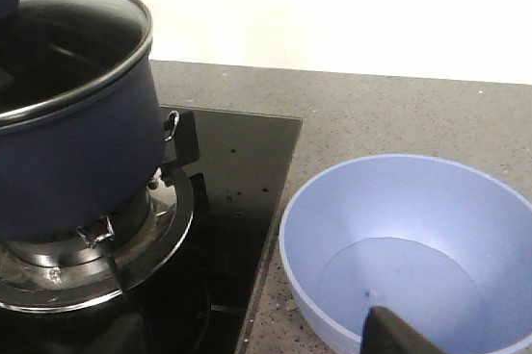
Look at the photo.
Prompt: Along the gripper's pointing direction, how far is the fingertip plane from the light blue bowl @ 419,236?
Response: approximately 20.8 cm

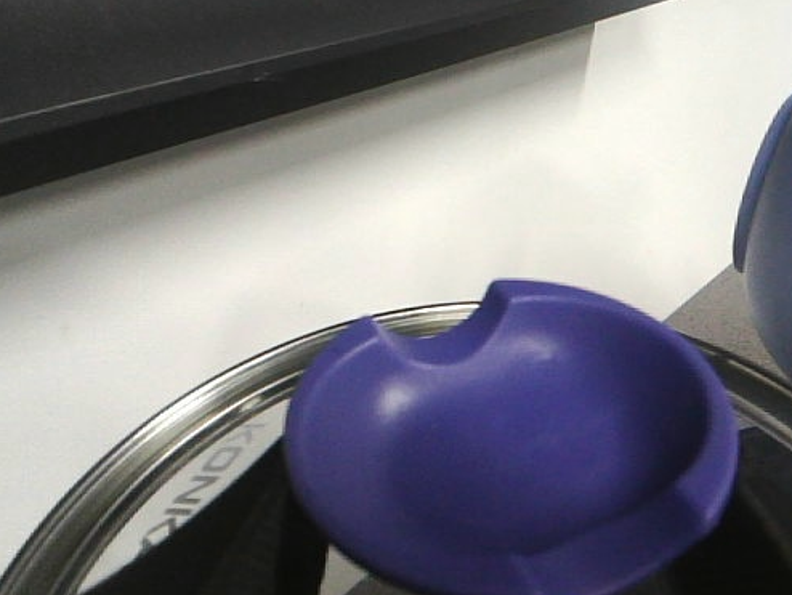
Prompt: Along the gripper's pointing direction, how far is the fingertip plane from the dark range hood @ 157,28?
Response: approximately 16.8 cm

